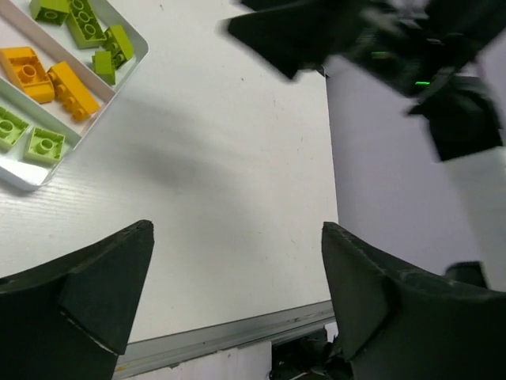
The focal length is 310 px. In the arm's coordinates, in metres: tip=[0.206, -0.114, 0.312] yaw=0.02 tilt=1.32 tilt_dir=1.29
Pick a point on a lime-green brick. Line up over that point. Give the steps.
Lime-green brick: pixel (50, 15)
Where the gripper would land: (35, 260)
Gap right in the image ≈ -0.044 m, after correcting for the viewing angle (in raw pixels, the point is right of the landing spot)
Gap up in the image ≈ 0.288 m
Image right, in the arm's axes = (cos(yaw), sin(yaw)) = (cos(0.02), sin(0.02)) = (1.000, 0.020)
Image up, in the arm's axes = (-sin(yaw), cos(yaw)) = (-0.020, 1.000)
Move = gap right × image right + gap up × image up = -0.044 × (1.000, 0.020) + 0.288 × (-0.020, 1.000) = (-0.050, 0.287) m
Target = tip + move = (0.206, -0.114) + (-0.050, 0.287) = (0.156, 0.173) m
Length of the move = √((-0.050)² + 0.287²) = 0.291 m
Lined up to begin with (within 0.02 m)? 0.291 ≥ 0.02, so no
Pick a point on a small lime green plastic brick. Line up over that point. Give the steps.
Small lime green plastic brick: pixel (44, 146)
Where the gripper would land: (35, 260)
Gap right in the image ≈ -0.017 m, after correcting for the viewing angle (in raw pixels, the point is right of the landing spot)
Gap up in the image ≈ 0.126 m
Image right, in the arm's axes = (cos(yaw), sin(yaw)) = (cos(0.02), sin(0.02)) = (1.000, 0.020)
Image up, in the arm's axes = (-sin(yaw), cos(yaw)) = (-0.020, 1.000)
Move = gap right × image right + gap up × image up = -0.017 × (1.000, 0.020) + 0.126 × (-0.020, 1.000) = (-0.020, 0.126) m
Target = tip + move = (0.206, -0.114) + (-0.020, 0.126) = (0.186, 0.012) m
Length of the move = √((-0.020)² + 0.126²) = 0.128 m
Lined up to begin with (within 0.02 m)? 0.128 ≥ 0.02, so no
